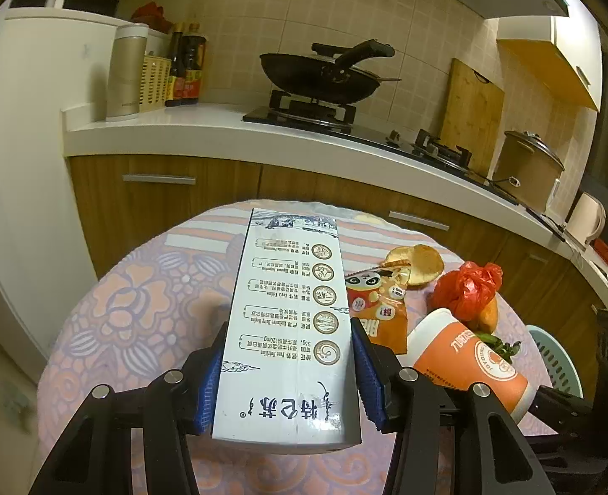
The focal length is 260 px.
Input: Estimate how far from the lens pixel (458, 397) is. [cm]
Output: 6.5
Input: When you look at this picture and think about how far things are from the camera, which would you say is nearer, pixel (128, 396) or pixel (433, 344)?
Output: pixel (128, 396)
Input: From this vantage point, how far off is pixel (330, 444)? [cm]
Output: 7.0
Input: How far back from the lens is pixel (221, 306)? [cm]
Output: 21.0
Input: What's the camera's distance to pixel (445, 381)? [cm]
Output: 14.5
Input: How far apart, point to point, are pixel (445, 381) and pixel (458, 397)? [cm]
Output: 10.3
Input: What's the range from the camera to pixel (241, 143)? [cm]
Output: 35.5
